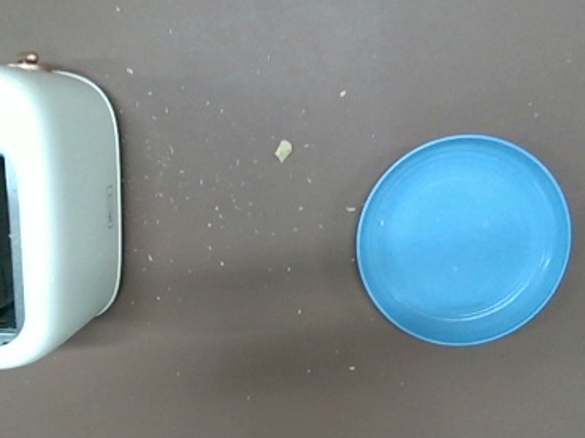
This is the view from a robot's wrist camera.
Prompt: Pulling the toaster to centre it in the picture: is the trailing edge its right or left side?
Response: left

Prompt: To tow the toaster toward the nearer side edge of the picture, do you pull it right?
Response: no

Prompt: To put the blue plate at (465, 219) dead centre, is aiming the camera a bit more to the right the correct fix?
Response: yes

